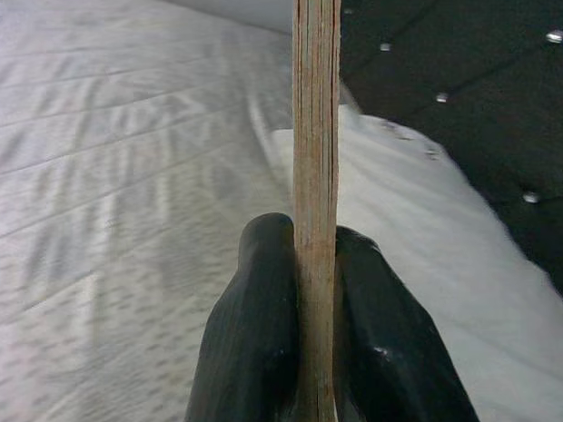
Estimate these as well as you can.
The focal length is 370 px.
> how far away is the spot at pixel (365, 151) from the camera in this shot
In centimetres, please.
55.3 centimetres
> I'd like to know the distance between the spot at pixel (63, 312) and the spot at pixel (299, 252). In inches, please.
15.6 inches
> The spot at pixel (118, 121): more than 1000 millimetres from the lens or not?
no
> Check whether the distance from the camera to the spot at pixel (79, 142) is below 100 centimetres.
yes
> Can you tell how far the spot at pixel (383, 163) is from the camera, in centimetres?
53.1 centimetres
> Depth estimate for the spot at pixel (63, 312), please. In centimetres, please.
38.2 centimetres
